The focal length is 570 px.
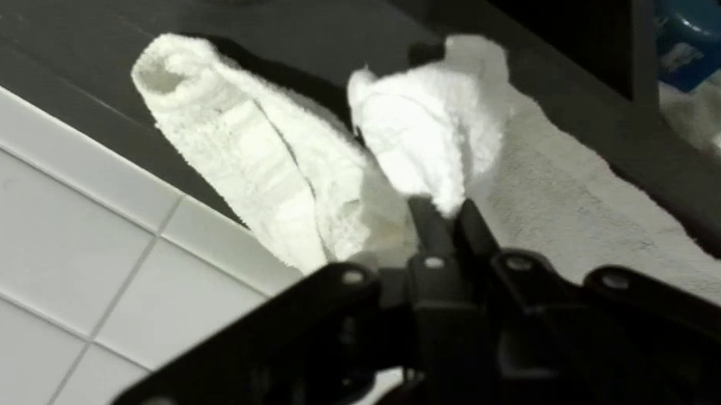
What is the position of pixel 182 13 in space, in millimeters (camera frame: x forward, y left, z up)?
(261, 84, 89)

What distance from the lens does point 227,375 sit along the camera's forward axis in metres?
0.090

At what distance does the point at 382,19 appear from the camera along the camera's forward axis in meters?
0.237

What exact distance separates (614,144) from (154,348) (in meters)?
0.264

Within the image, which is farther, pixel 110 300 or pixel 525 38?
pixel 110 300

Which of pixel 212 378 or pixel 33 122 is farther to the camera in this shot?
pixel 33 122

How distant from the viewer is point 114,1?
0.880 feet

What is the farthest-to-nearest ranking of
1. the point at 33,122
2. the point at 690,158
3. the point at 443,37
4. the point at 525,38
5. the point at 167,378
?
the point at 33,122 → the point at 690,158 → the point at 525,38 → the point at 443,37 → the point at 167,378

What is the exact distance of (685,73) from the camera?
1.574ft

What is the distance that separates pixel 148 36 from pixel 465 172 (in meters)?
0.192

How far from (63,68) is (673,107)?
0.471 m

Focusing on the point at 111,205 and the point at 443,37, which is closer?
the point at 443,37

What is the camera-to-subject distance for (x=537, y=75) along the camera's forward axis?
0.842 ft

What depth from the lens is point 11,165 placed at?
0.327 meters

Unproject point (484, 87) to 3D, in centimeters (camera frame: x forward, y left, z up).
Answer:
(16.7, -3.6, 3.4)

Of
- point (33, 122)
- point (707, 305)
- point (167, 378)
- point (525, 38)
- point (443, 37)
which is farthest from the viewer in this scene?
point (33, 122)

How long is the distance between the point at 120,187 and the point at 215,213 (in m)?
0.061

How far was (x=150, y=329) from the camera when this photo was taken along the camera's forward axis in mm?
327

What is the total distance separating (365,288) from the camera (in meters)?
0.116

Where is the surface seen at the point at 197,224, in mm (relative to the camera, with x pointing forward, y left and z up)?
(367, 106, -14)

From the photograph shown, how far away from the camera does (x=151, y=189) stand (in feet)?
1.186

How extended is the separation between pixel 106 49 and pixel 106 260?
0.121 meters

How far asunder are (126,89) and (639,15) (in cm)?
30.5
